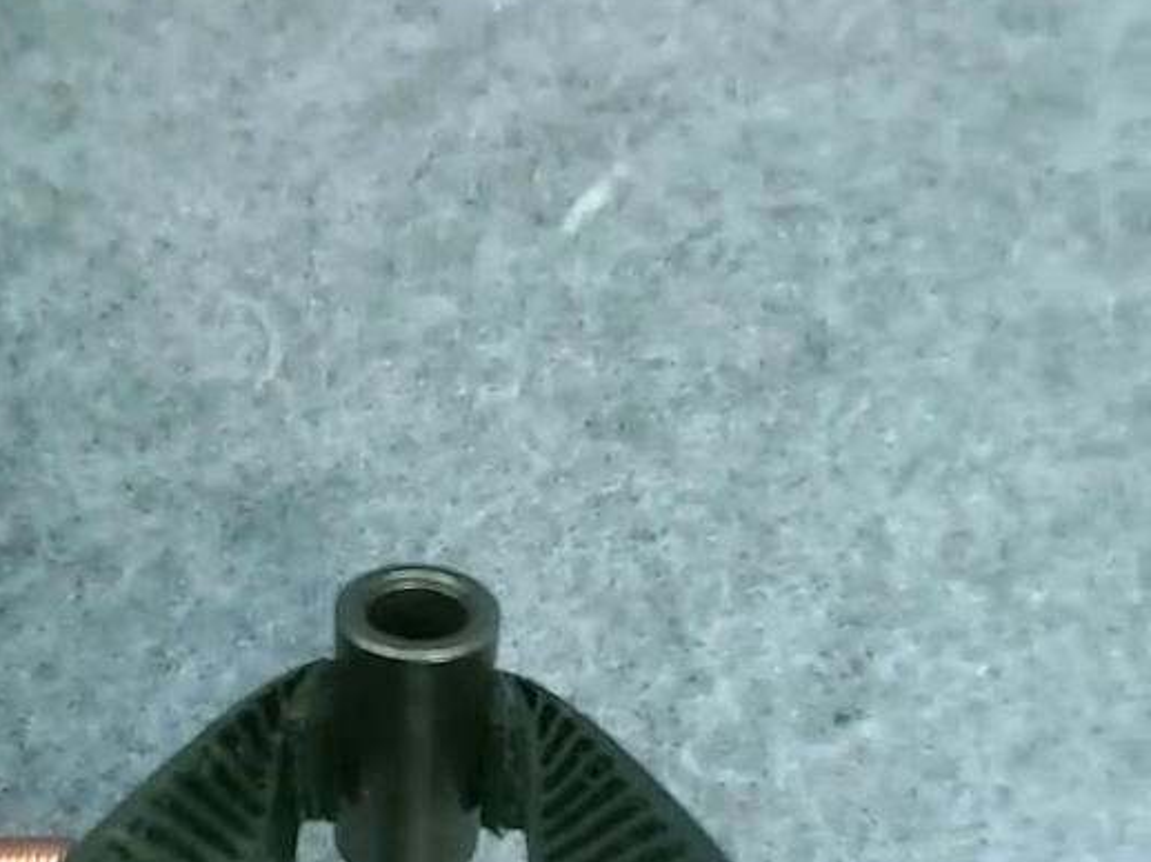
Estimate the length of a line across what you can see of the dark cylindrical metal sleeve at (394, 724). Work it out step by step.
Physical span ≈ 1.7 cm
Opposite edges: (337, 721), (487, 731)
Span in the image = √((487 - 337)² + (731 - 721)²) = 150 px
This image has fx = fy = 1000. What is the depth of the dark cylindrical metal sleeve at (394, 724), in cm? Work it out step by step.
Distance = focal length × physical span / span in the image = 1000 × 1.7 / 150 = 11.3 cm
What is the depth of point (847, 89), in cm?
15.3
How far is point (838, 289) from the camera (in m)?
0.151
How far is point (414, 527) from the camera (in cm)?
15.5
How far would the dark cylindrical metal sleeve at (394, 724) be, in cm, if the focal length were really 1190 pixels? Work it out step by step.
Distance = focal length × physical span / span in the image = 1190 × 1.7 / 150 = 13.5 cm
